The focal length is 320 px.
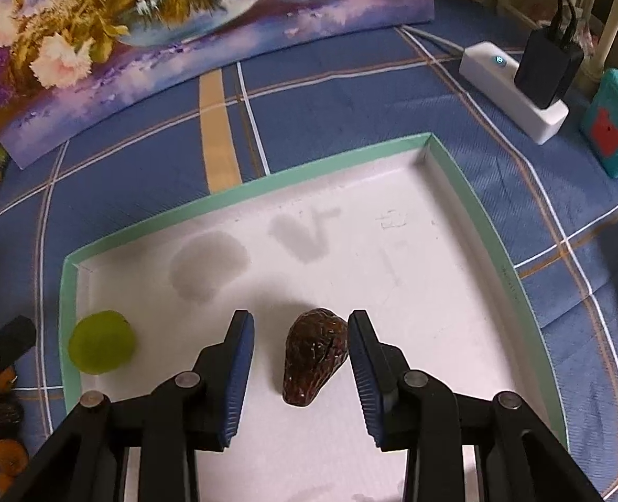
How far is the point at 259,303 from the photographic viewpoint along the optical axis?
198 millimetres

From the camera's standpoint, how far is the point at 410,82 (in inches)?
10.36

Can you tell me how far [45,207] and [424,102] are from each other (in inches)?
15.65

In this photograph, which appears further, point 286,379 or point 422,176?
point 422,176

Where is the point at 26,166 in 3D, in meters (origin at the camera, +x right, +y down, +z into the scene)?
(-0.384, -0.110, 0.300)

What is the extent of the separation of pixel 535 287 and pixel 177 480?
0.735 feet

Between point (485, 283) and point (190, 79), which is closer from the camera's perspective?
point (485, 283)

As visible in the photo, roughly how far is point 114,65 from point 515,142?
1.335 feet

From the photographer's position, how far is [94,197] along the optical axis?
0.824 feet

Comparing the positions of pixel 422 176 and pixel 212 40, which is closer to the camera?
pixel 422 176

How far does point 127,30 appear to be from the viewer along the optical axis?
0.766 feet

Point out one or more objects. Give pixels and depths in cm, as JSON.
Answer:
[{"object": "green fruit", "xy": [103, 348], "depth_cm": 16.6}, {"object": "power strip", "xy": [511, 96], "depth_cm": 22.3}, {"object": "brown scaly fruit", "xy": [316, 355], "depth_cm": 15.5}]

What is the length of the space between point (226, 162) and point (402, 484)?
255 millimetres

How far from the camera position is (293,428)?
0.166 metres

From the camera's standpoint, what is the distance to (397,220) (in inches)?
8.23

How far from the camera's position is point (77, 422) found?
0.179 ft

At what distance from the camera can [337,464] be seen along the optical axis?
0.155 metres

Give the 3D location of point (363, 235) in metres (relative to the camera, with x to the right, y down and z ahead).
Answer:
(0.036, -0.010, 0.208)
